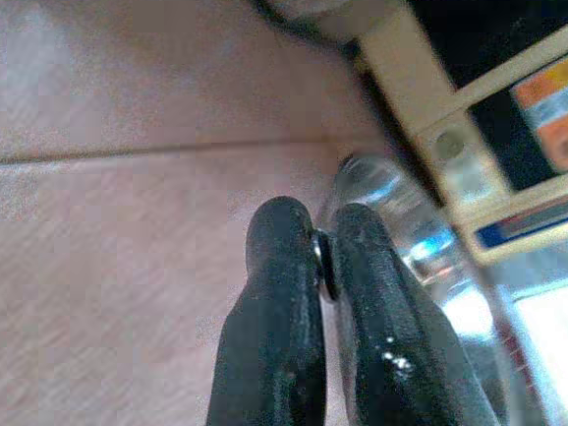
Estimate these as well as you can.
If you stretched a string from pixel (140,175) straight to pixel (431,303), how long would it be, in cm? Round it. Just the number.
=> 9
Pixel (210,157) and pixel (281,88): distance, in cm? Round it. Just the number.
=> 8
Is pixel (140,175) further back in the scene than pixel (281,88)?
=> Nope
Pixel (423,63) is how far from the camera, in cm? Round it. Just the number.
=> 29
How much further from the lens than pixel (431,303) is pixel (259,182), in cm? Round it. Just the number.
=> 10
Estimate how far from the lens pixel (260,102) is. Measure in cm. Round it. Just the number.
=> 19
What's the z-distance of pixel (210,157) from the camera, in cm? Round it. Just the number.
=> 15
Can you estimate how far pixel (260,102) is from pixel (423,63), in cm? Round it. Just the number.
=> 17
